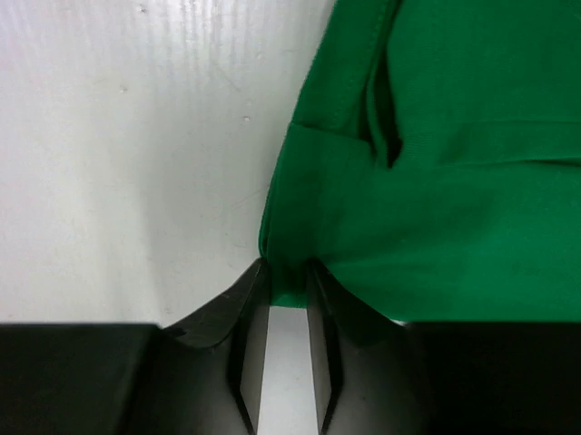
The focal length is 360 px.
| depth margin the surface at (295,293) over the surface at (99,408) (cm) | 12.4 |
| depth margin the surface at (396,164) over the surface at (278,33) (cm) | 2.0 |
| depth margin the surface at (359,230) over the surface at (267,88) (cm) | 2.5 |
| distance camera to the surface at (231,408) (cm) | 6.4 |
